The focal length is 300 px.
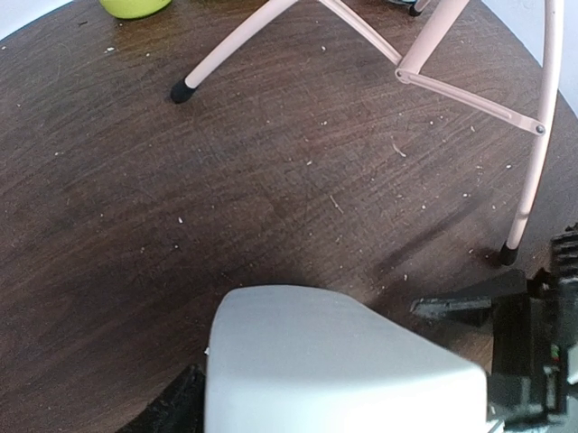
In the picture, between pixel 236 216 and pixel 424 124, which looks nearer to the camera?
pixel 236 216

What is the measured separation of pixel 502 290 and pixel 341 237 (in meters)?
0.14

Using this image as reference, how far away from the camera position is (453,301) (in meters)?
0.16

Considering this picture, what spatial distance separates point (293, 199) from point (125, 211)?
0.14m

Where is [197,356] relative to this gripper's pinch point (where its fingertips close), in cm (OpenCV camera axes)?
(-7.6, 4.6, 11.3)

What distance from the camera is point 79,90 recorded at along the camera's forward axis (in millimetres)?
246

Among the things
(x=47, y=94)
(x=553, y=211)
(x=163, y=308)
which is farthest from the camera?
(x=553, y=211)

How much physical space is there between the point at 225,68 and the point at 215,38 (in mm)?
53

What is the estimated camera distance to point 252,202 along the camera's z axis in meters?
0.25

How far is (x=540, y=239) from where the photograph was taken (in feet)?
0.98

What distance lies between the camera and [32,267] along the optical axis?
0.636 ft

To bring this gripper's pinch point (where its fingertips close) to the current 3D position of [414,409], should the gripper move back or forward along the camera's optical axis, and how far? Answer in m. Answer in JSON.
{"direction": "back", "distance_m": 0.045}

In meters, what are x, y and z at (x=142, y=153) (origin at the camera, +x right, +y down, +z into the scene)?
(-0.137, -0.064, 0.241)

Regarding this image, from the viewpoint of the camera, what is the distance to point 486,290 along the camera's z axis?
0.15 meters

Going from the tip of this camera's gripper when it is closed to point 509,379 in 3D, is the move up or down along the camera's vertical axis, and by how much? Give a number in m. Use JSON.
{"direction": "down", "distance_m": 0.026}

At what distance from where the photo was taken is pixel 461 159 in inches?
11.98

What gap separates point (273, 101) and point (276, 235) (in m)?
0.13

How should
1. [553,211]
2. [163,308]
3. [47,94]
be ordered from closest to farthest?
[163,308], [47,94], [553,211]

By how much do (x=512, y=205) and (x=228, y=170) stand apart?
323mm

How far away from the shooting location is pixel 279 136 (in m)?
0.27

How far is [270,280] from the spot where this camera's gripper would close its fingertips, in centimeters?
14.1

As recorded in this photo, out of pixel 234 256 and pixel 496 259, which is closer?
pixel 234 256

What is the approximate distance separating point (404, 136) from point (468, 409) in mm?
290

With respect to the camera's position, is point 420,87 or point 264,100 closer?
point 264,100

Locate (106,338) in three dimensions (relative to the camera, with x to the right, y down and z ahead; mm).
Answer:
(-149, 88, 194)

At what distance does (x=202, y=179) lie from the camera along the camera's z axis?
24.4 cm

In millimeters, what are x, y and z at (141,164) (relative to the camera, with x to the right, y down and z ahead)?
(-135, -53, 238)
